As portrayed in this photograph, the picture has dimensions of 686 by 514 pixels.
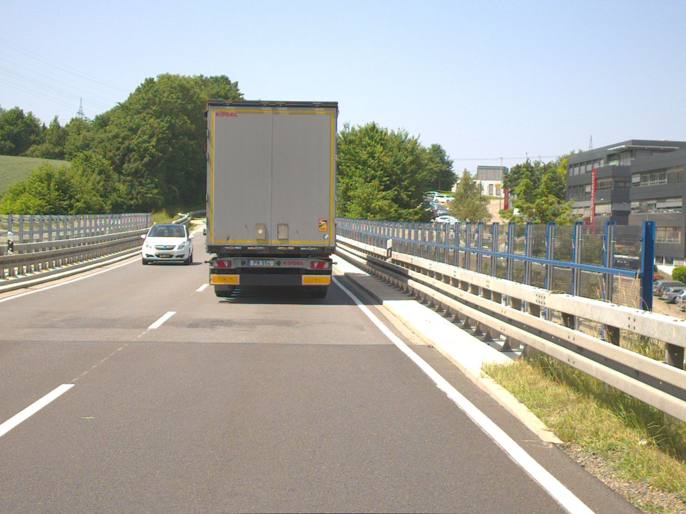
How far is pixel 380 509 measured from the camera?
319 inches

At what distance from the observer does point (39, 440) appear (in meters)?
10.7

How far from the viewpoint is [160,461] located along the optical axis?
9728mm

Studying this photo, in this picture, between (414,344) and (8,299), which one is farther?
(8,299)

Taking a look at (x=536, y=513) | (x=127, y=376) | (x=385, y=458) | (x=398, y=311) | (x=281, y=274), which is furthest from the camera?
(x=281, y=274)

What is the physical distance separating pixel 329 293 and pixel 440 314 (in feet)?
20.2

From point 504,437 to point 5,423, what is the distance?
12.9ft

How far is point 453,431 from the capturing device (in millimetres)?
11173

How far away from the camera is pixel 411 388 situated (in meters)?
14.5

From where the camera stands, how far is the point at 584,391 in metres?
13.0

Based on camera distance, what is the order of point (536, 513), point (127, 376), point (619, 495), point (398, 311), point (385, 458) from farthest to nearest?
1. point (398, 311)
2. point (127, 376)
3. point (385, 458)
4. point (619, 495)
5. point (536, 513)

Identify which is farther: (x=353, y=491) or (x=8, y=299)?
(x=8, y=299)

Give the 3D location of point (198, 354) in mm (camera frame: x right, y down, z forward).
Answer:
(-1736, 1169, 17615)

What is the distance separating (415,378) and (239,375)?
1846 mm

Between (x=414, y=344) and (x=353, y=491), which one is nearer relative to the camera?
(x=353, y=491)

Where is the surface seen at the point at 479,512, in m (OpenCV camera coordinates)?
(0.75, 1.39, 8.05)

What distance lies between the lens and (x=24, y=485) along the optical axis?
8.62m

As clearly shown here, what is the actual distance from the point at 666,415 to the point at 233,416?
3.54m

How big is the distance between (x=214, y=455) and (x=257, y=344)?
933 centimetres

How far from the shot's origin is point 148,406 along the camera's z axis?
12.7 m

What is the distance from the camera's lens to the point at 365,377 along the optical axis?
50.9ft

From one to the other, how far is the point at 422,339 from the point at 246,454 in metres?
10.9

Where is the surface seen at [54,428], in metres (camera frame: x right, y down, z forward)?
(-2.22, 1.31, 11.31)
